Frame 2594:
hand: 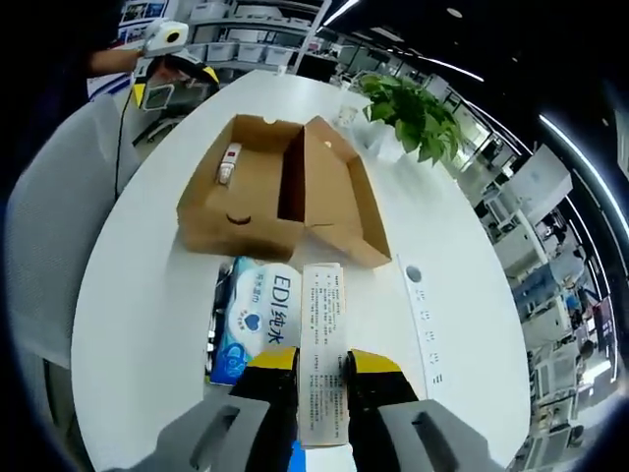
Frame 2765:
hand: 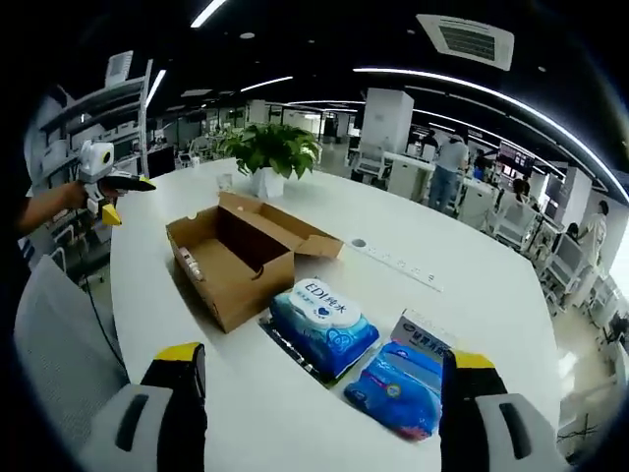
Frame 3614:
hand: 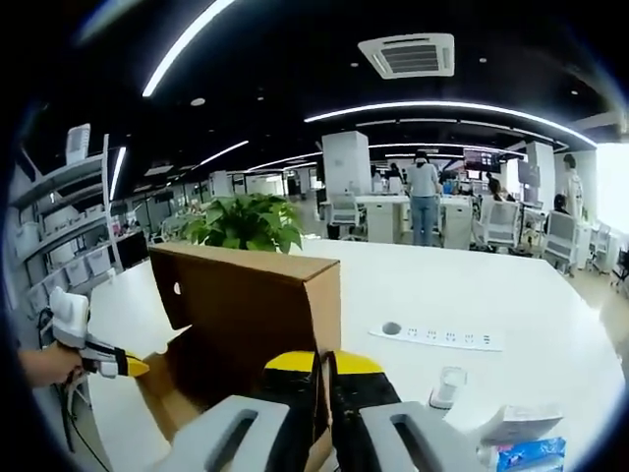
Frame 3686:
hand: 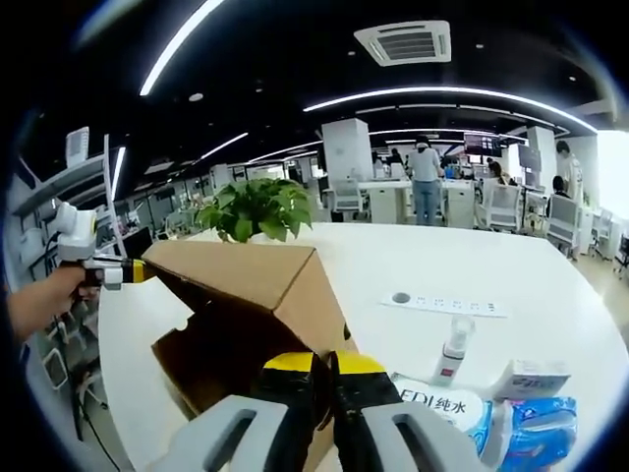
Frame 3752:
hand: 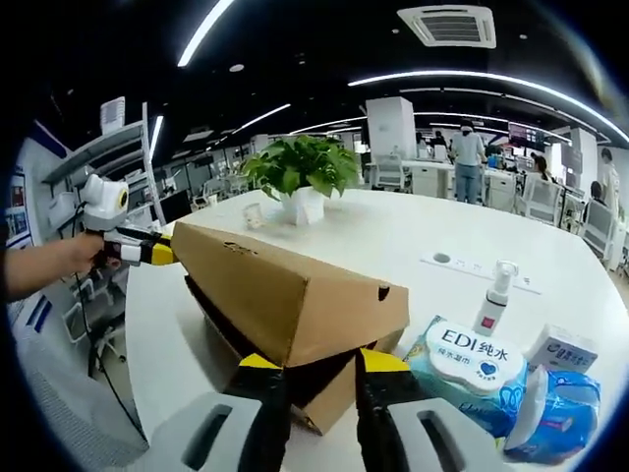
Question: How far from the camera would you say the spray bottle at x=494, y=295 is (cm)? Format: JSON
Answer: {"value_cm": 16.5}

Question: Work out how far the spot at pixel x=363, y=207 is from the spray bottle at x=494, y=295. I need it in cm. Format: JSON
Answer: {"value_cm": 67.1}

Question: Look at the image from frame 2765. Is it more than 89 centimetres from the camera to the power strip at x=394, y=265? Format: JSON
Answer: {"value": false}

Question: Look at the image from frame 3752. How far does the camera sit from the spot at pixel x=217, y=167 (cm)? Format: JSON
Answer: {"value_cm": 539.8}

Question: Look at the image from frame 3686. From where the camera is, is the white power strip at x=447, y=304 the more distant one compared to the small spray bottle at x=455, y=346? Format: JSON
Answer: {"value": true}

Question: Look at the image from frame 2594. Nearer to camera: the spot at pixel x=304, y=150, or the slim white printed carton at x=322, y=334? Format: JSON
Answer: {"value": "slim white printed carton at x=322, y=334"}

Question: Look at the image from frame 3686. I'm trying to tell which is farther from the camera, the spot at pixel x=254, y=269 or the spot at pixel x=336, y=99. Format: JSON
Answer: {"value": "spot at pixel x=336, y=99"}

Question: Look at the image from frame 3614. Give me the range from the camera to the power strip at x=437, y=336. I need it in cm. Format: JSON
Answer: {"value_cm": 35.0}

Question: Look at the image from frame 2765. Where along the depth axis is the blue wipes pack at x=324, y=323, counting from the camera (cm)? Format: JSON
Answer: {"value_cm": 24.7}

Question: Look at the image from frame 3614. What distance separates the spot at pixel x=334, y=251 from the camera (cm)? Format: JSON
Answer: {"value_cm": 92.0}

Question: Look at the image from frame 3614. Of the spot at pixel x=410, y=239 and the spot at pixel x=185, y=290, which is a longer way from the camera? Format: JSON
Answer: {"value": "spot at pixel x=410, y=239"}

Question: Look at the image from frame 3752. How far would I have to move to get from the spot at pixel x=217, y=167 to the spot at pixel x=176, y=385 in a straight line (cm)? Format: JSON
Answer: {"value_cm": 670.1}

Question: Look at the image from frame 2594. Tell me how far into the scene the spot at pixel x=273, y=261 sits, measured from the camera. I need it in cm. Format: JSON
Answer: {"value_cm": 28.9}

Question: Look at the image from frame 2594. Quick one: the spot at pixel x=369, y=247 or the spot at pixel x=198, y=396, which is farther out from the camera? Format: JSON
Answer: {"value": "spot at pixel x=369, y=247"}

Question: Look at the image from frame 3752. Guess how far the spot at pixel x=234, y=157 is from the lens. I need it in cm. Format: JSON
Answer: {"value_cm": 545.1}

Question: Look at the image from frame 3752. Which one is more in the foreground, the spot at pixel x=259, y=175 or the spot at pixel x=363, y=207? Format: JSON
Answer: {"value": "spot at pixel x=259, y=175"}

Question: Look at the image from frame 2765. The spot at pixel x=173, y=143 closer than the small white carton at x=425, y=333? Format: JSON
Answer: {"value": false}

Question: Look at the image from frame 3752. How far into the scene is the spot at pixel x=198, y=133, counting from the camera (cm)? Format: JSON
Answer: {"value_cm": 423.9}

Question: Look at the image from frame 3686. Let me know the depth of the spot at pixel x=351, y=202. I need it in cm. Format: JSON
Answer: {"value_cm": 324.9}

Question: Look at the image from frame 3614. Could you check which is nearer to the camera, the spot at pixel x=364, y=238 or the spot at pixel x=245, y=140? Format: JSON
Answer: {"value": "spot at pixel x=364, y=238"}

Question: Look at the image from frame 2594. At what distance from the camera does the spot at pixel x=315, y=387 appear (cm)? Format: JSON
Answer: {"value_cm": 9.4}

